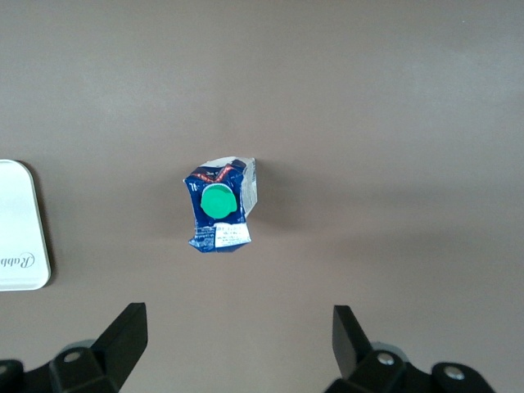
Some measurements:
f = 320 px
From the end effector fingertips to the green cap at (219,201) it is 0.15 metres.
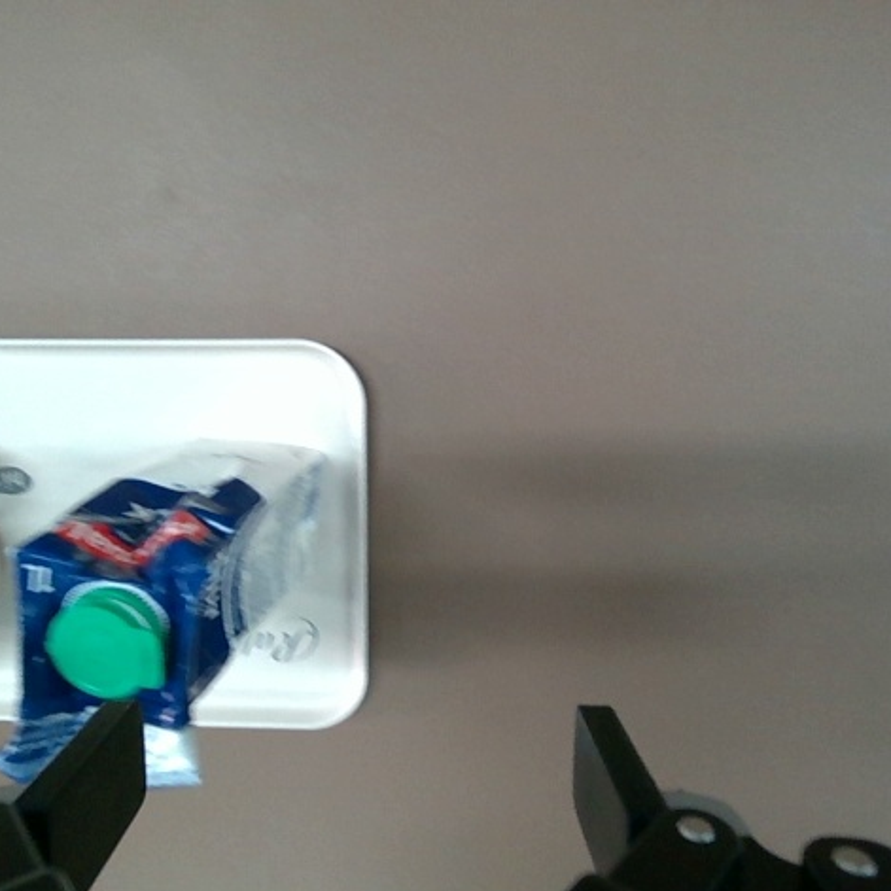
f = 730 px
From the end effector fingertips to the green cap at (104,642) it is 0.09 metres.
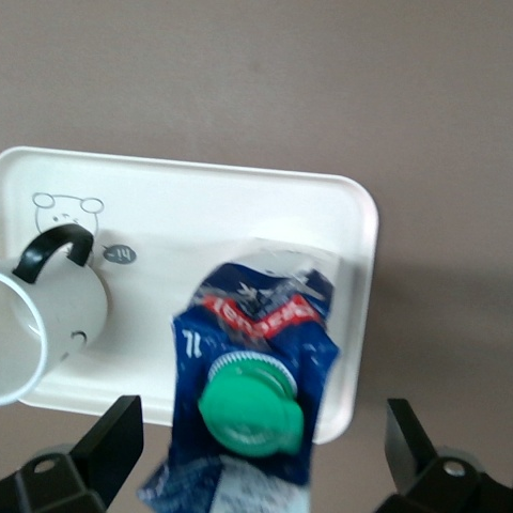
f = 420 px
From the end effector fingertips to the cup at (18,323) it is 0.27 metres.
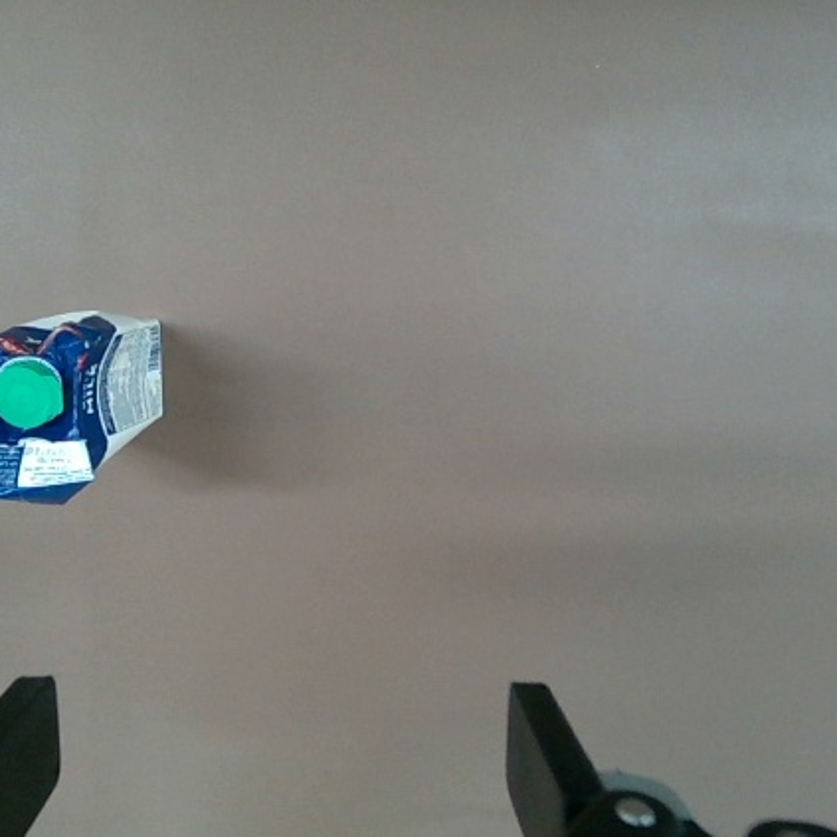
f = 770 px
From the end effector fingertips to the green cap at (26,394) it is 0.24 metres.
